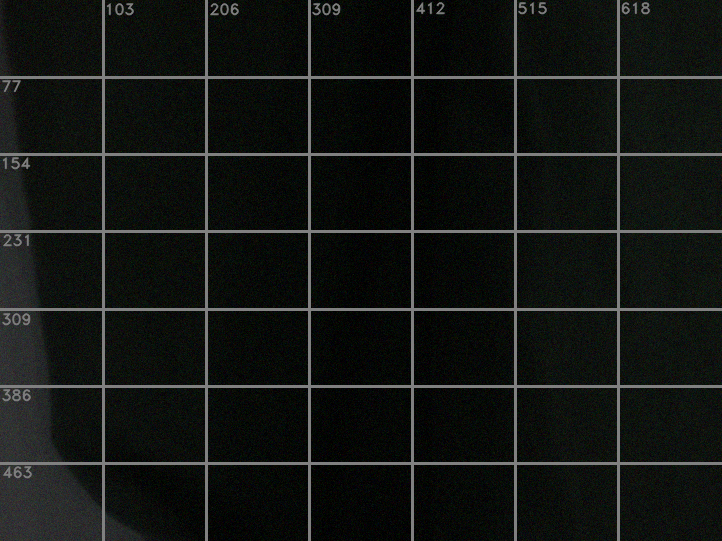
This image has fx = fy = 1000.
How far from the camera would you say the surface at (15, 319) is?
6.1 inches
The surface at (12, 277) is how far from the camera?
6.1 inches
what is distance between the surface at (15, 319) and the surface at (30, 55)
1.6 inches
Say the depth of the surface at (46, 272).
6.3 inches
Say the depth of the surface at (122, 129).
6.7 inches
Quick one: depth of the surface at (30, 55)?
6.2 inches
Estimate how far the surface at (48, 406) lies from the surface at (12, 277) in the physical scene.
0.9 inches
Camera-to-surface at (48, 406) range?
6.3 inches
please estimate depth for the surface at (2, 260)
6.1 inches
